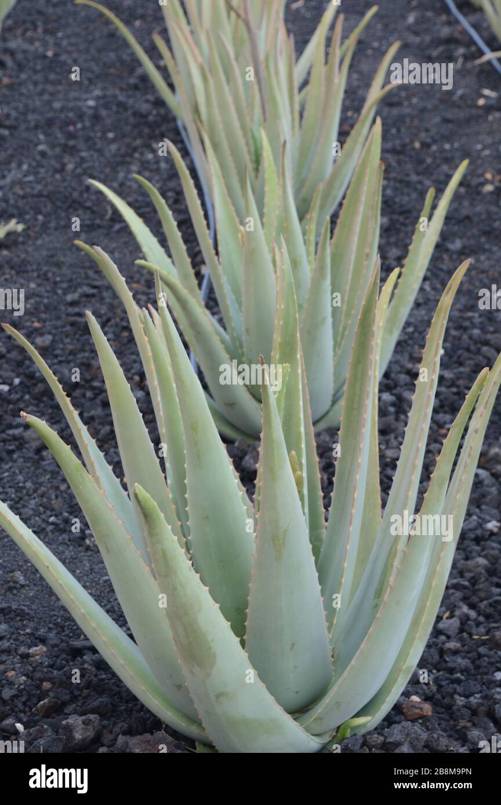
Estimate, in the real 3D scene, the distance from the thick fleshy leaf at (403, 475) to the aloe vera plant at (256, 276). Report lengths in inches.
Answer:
Approximately 20.8 inches
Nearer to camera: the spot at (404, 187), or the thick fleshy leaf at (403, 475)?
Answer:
The thick fleshy leaf at (403, 475)
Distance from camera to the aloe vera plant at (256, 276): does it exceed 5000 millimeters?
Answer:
No
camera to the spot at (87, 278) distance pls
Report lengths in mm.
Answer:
Approximately 2461 millimeters
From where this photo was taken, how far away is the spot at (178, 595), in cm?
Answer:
Approximately 125.9 centimeters
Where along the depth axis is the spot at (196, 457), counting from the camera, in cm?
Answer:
Approximately 132.6 centimeters
